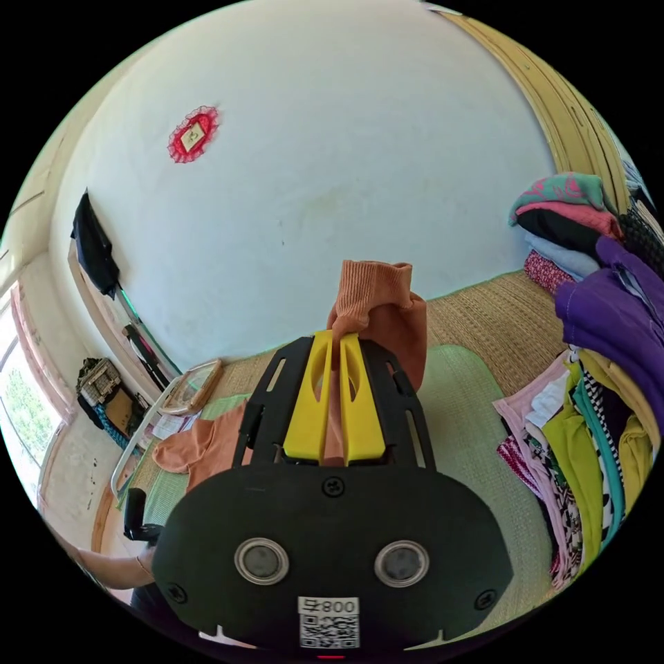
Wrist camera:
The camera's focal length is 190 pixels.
camera depth of the spot at 407,480	4.5 centimeters.
depth to the spot at 287,275	71.8 centimeters.
camera depth of the spot at 463,403	36.0 centimeters.
the spot at 321,198 distance from lens	55.8 centimeters.
the spot at 172,320 depth from viewpoint	86.8 centimeters.
